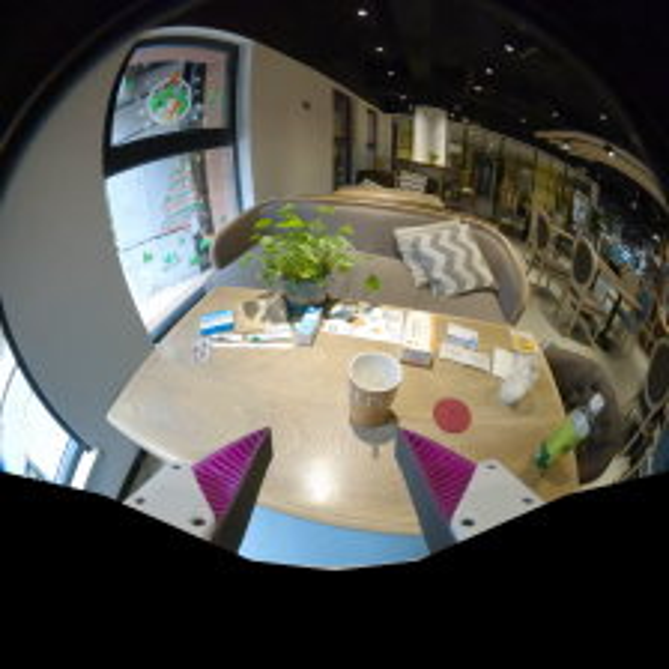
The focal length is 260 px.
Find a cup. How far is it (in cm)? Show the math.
Position in the image: (374, 380)
Endpoints: (376, 353), (376, 425)
Size in pixels = 425 - 353 = 72 px
Real size ≈ 13.4 cm
Distance from the camera = focal length × real size / size in pixels = 260 × 13.4 / 72 = 48.4 cm
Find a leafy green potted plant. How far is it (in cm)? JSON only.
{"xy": [300, 255], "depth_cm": 65.6}
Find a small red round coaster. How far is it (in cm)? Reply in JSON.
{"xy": [455, 416], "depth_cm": 49.4}
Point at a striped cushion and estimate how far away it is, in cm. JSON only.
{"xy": [455, 264], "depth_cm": 126.2}
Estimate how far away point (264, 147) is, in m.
1.627
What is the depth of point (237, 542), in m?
0.068
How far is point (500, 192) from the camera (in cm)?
446.9
